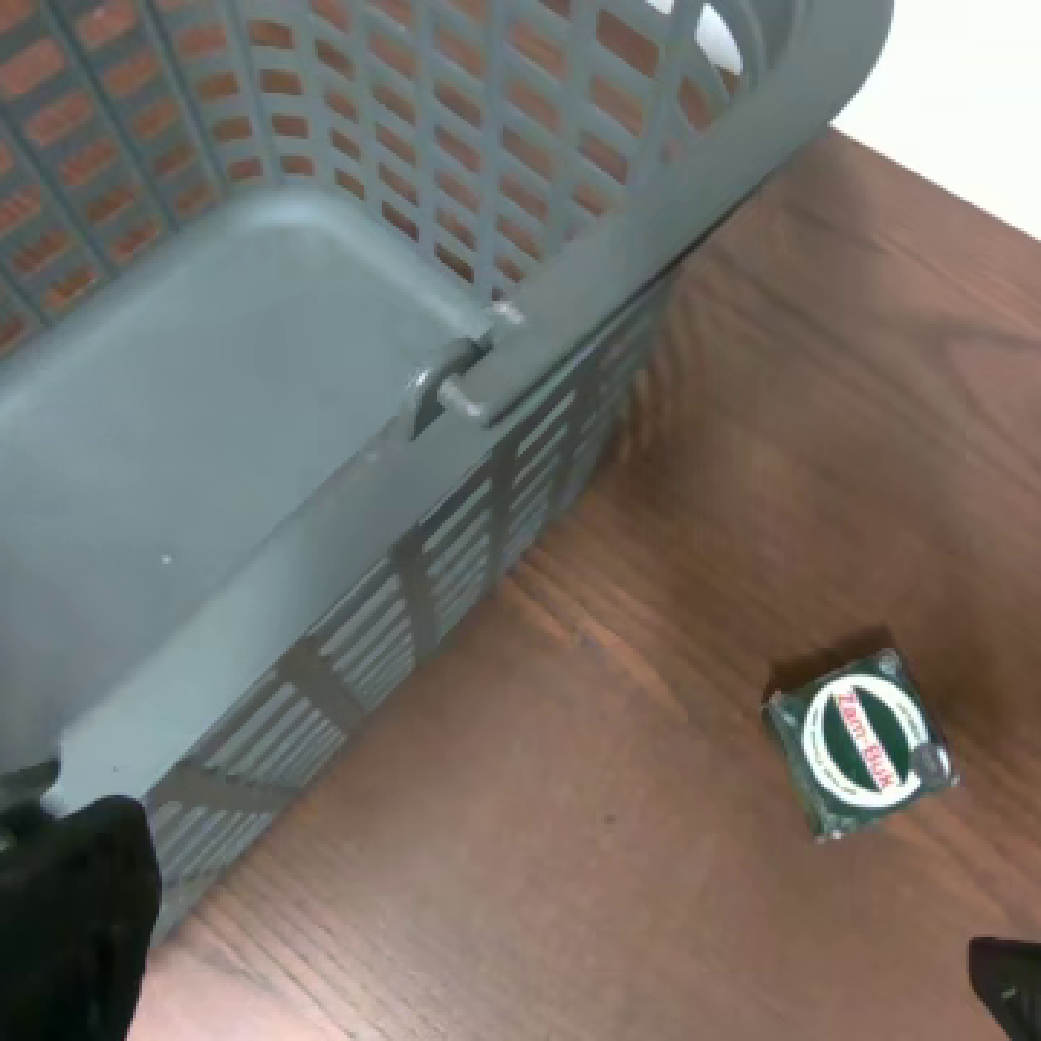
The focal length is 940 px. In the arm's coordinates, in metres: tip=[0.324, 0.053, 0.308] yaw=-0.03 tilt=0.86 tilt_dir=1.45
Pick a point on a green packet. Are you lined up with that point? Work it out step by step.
Green packet: pixel (857, 733)
Going straight down, the gripper lands at: (511, 904)
Gap right in the image ≈ 0.143 m
Gap up in the image ≈ 0.069 m
Image right, in the arm's axes = (cos(yaw), sin(yaw)) = (cos(-0.03), sin(-0.03)) = (1.000, -0.030)
Image up, in the arm's axes = (-sin(yaw), cos(yaw)) = (0.030, 1.000)
Move = gap right * image right + gap up * image up = 0.143 * (1.000, -0.030) + 0.069 * (0.030, 1.000) = (0.145, 0.065) m
Goal = tip + move = (0.324, 0.053) + (0.145, 0.065) = (0.469, 0.118) m
Length of the move = sqrt(0.145^2 + 0.065^2) = 0.159 m
Lined up (within 0.02 m)? 0.159 >= 0.02, so no
